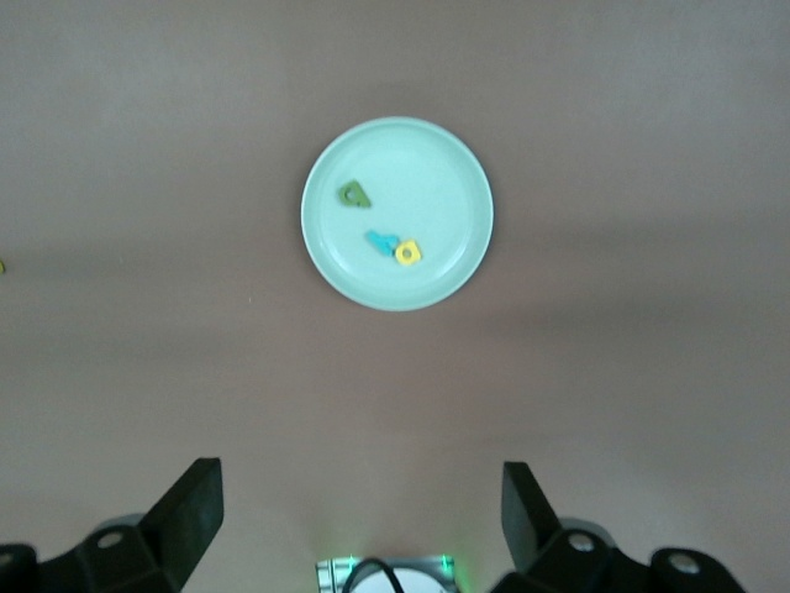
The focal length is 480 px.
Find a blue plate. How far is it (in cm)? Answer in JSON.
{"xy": [424, 182], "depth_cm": 50.0}
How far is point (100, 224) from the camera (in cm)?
51.6
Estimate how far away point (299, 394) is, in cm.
58.5
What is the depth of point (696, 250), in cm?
52.8
